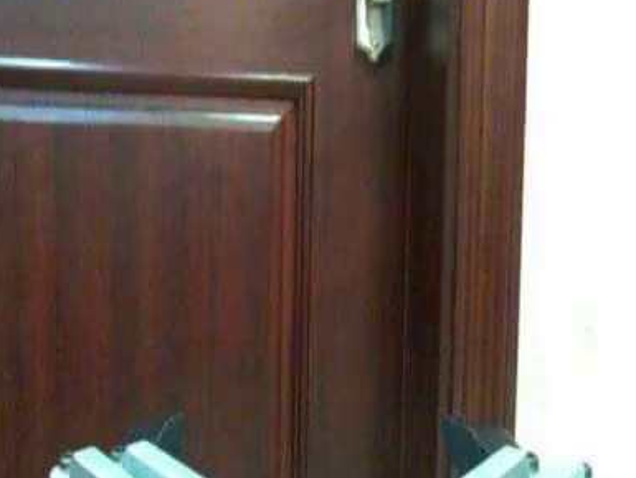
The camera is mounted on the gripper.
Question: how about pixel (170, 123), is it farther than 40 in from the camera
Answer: nope

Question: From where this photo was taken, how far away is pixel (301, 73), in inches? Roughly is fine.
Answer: 24 in

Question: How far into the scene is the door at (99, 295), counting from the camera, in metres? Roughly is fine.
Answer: 0.57 m

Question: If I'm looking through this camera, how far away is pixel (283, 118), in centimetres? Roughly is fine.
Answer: 61 cm

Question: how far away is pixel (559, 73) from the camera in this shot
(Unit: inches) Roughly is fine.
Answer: 22 in

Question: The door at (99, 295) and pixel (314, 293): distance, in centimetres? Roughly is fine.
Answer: 24 cm

